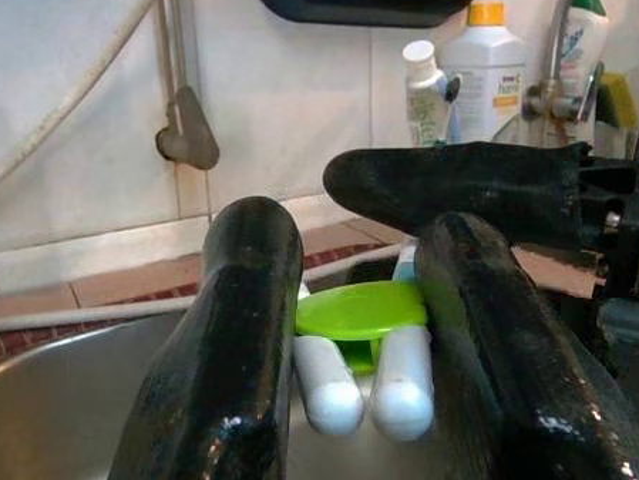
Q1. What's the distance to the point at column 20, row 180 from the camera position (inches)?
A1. 17.6 in

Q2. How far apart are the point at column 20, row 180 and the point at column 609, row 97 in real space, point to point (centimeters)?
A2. 65.4 cm

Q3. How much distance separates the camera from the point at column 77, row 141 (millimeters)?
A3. 462 mm

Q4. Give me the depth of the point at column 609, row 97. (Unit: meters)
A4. 0.693 m

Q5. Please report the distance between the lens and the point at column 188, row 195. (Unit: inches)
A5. 20.7 in

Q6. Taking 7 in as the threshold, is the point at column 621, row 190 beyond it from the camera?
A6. No

